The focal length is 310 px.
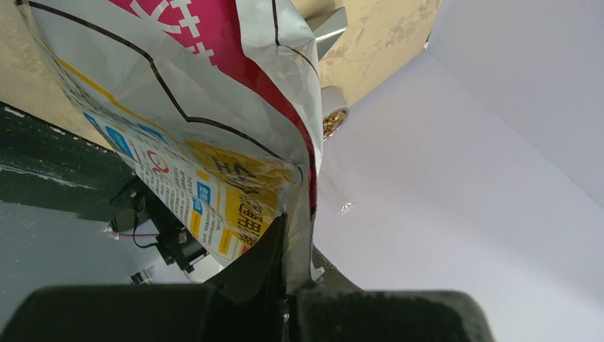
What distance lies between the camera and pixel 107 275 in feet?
2.259

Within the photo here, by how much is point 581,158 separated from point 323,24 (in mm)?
714

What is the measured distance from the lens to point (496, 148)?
818mm

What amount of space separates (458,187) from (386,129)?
24.6cm

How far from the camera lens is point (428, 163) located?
827mm

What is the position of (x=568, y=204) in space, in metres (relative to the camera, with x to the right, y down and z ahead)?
(0.682, 0.086, 0.763)

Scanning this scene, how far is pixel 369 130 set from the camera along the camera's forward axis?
0.868 metres

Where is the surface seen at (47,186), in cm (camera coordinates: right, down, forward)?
(-31.5, 1.9, 37.9)

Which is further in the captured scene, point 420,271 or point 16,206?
point 420,271

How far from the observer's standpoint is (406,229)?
0.790m

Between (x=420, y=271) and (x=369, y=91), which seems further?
(x=369, y=91)

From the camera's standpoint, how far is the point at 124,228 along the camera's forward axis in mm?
573

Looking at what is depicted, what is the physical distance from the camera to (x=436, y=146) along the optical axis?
0.837m

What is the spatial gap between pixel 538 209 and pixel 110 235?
38.64 inches

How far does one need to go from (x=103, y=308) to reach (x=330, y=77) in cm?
65.6

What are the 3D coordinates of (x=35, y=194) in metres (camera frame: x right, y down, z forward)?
(-0.327, 0.029, 0.376)

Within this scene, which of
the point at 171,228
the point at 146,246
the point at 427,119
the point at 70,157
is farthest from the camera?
the point at 427,119

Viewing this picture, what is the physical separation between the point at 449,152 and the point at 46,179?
84.9cm

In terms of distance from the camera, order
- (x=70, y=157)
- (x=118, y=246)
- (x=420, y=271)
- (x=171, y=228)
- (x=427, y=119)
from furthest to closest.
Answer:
(x=427, y=119) → (x=420, y=271) → (x=118, y=246) → (x=171, y=228) → (x=70, y=157)

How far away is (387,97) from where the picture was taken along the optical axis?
0.888 meters

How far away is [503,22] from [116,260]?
979 mm

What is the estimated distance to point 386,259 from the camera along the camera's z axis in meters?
0.776

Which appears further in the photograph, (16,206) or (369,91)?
(369,91)
